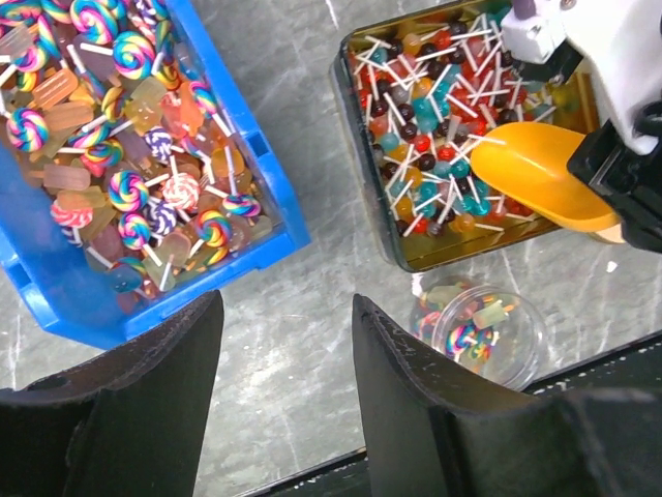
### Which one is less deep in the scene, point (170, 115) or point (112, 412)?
Point (112, 412) is closer to the camera.

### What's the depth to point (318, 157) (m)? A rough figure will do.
The depth is 0.35 m.

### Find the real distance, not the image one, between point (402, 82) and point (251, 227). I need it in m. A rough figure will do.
Best guess: 0.16 m.

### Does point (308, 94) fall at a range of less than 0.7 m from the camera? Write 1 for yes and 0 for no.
1

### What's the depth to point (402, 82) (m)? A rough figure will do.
Close to 0.34 m.

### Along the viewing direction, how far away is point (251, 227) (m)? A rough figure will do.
The depth is 0.31 m.

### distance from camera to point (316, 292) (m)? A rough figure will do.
0.36 m from the camera.

